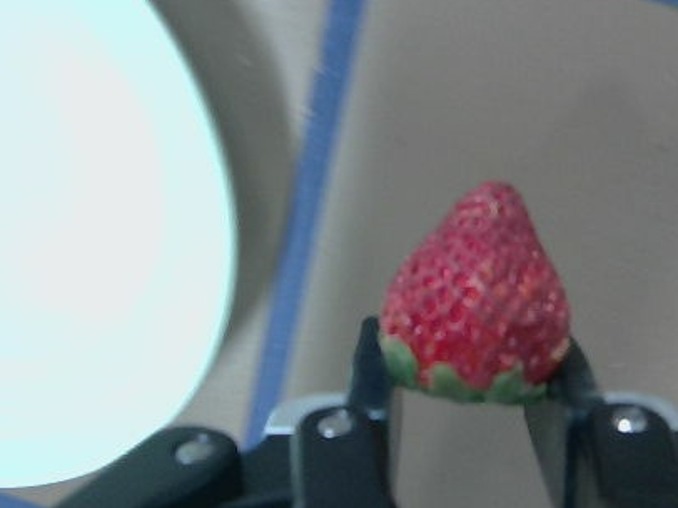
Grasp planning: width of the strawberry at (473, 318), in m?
0.030 metres
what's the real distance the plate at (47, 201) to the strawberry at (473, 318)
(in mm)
141 millimetres
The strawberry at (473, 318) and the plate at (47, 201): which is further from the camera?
the plate
